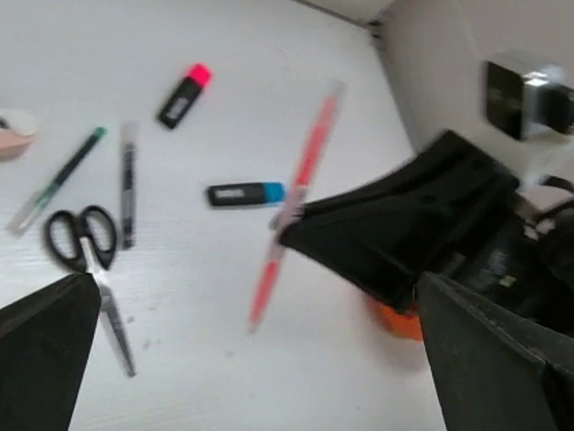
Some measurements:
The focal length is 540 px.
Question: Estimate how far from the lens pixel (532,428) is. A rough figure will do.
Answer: About 8 centimetres.

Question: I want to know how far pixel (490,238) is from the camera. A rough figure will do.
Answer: About 29 centimetres.

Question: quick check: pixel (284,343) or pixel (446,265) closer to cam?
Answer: Pixel (446,265).

